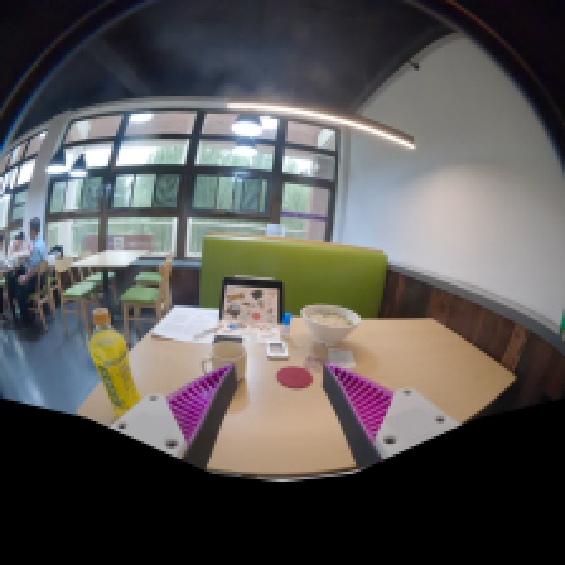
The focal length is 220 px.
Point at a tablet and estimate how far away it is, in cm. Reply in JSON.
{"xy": [243, 298], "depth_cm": 87.3}
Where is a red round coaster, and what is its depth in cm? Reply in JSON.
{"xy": [293, 377], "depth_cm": 52.0}
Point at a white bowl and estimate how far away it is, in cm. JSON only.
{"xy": [324, 334], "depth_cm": 66.0}
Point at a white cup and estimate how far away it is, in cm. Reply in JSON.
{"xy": [225, 349], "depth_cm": 51.7}
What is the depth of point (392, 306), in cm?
147.4
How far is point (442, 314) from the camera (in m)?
0.96
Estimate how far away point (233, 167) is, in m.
2.96
